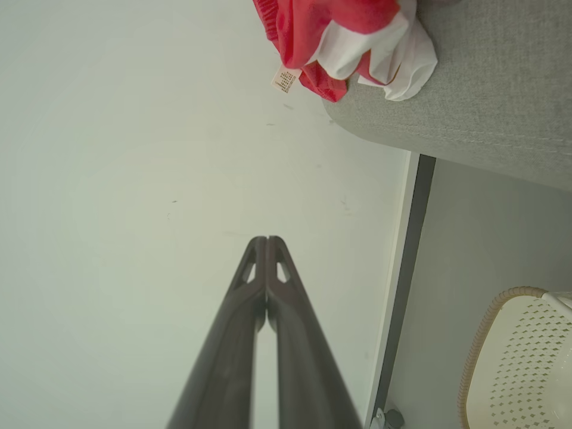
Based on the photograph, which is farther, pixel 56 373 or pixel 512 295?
pixel 56 373

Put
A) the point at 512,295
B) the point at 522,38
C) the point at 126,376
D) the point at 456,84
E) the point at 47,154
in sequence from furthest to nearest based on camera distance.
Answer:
the point at 126,376, the point at 47,154, the point at 512,295, the point at 456,84, the point at 522,38

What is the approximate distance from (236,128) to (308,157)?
16.2cm

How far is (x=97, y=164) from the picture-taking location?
56.3cm

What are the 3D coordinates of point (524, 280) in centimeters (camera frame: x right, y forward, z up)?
(39.9, 47.2, -11.1)

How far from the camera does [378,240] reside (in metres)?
0.732

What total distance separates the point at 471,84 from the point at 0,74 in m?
0.691

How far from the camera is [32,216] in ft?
1.870

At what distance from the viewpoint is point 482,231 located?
55.3 cm

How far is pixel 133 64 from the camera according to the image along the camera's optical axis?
1.699 ft

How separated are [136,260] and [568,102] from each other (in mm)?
721

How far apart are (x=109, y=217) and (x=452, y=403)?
2.874 feet

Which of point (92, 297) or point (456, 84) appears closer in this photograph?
point (456, 84)

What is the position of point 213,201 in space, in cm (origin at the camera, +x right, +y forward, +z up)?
(-16.1, 63.1, 2.9)

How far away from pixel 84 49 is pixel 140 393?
2.879 feet

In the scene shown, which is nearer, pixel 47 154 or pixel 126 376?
pixel 47 154

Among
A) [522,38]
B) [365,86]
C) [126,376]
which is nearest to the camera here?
[522,38]

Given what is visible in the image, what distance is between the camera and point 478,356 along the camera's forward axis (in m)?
0.407

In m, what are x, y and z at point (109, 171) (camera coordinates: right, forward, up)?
(-0.355, 0.573, 0.086)

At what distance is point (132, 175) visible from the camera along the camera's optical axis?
58.4 cm

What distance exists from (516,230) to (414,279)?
323 millimetres

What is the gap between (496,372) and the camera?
415 mm

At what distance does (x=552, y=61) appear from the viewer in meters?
0.121
